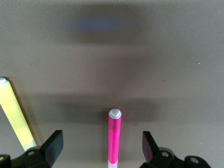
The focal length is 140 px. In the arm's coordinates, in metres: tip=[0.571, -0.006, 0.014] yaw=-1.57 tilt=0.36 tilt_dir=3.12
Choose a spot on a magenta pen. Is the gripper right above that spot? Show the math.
Magenta pen: at (114, 138)
Going straight down, the gripper lands at: (104, 122)
Error right in the picture ≈ 0.013 m
Error up in the picture ≈ -0.018 m
Picture right, in the arm's axes = (cos(yaw), sin(yaw)) = (cos(-1.57), sin(-1.57)) = (0.001, -1.000)
Picture up, in the arm's axes = (-sin(yaw), cos(yaw)) = (1.000, 0.001)
Move = error right · picture right + error up · picture up = 0.013 · (0.001, -1.000) + (-0.018) · (1.000, 0.001) = (-0.018, -0.013) m
New position = tip + move = (0.571, -0.006) + (-0.018, -0.013) = (0.553, -0.019) m
Length of the move = √((-0.018)² + (-0.013)²) = 0.022 m
Lined up (within 0.02 m)? 0.022 ≥ 0.02, so no
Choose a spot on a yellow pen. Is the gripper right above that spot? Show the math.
Yellow pen: at (15, 117)
Going straight down, the gripper lands at: (104, 122)
Error right in the picture ≈ -0.107 m
Error up in the picture ≈ 0.019 m
Picture right, in the arm's axes = (cos(yaw), sin(yaw)) = (cos(-1.57), sin(-1.57)) = (0.001, -1.000)
Picture up, in the arm's axes = (-sin(yaw), cos(yaw)) = (1.000, 0.001)
Move = error right · picture right + error up · picture up = -0.107 · (0.001, -1.000) + 0.019 · (1.000, 0.001) = (0.019, 0.107) m
New position = tip + move = (0.571, -0.006) + (0.019, 0.107) = (0.590, 0.101) m
Length of the move = √(0.019² + 0.107²) = 0.109 m
Lined up (within 0.02 m)? 0.109 ≥ 0.02, so no
